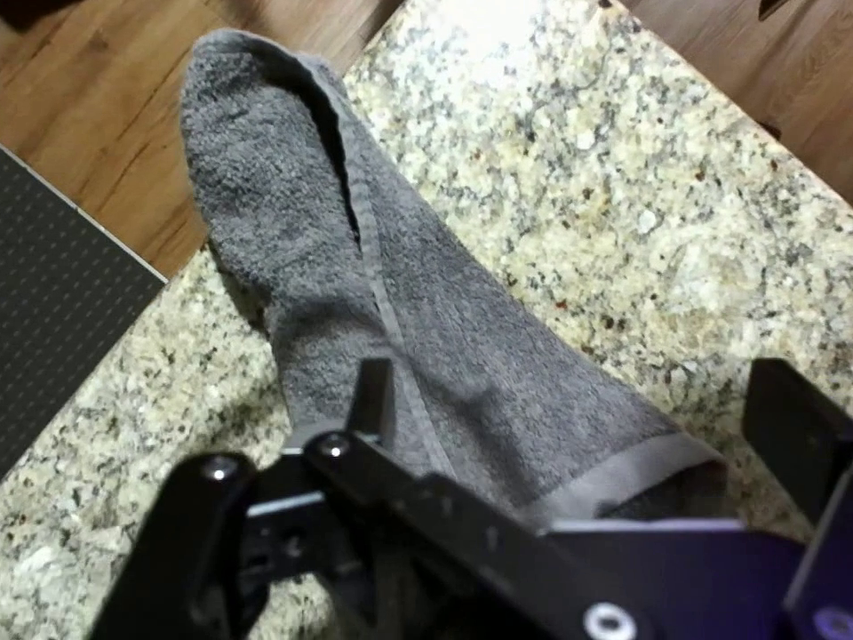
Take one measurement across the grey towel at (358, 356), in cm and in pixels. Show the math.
True span ≈ 11.6 cm
Edge pixels: (293, 422), (465, 250)
Span in the image = √((465 - 293)² + (422 - 250)²) = 243 px
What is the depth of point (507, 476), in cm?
29.7
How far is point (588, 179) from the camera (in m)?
0.352
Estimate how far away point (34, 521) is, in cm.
35.2
